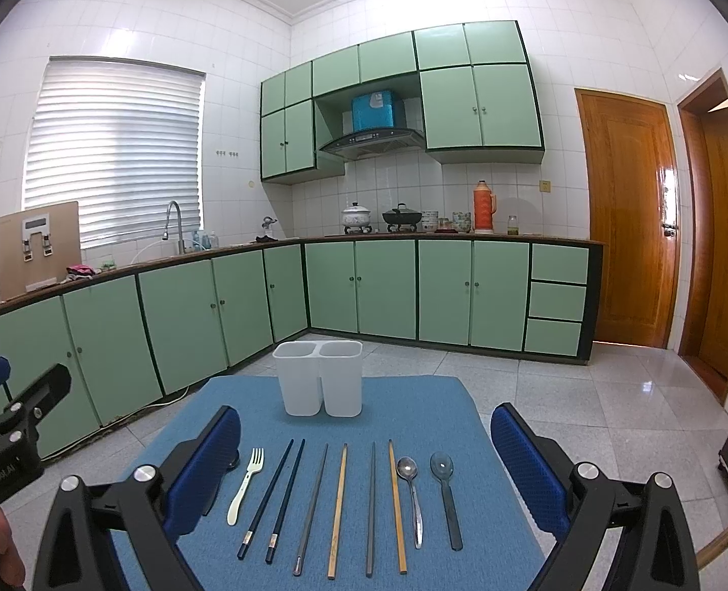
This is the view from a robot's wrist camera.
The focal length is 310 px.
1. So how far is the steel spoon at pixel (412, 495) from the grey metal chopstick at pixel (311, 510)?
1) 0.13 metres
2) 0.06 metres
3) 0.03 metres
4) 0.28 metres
1)
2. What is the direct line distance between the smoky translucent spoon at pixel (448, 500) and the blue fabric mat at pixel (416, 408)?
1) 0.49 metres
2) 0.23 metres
2)
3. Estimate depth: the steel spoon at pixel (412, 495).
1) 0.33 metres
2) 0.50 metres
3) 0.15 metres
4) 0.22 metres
1)
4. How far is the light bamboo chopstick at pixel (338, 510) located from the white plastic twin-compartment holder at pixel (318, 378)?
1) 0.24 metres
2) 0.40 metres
1)
